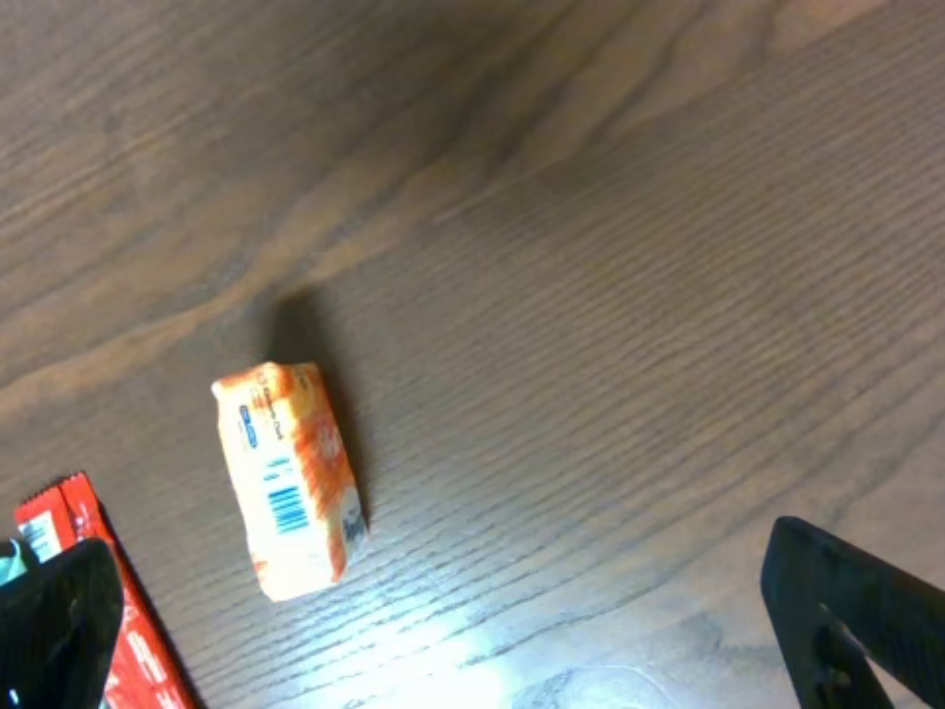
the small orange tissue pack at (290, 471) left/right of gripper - Left.
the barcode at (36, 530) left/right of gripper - Left.
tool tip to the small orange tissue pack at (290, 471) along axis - 97 mm.
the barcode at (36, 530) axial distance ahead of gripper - 136 mm.
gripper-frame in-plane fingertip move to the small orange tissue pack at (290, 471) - Left: 44 mm, then down: 48 mm.
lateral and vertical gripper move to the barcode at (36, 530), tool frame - Left: 163 mm, then down: 106 mm.
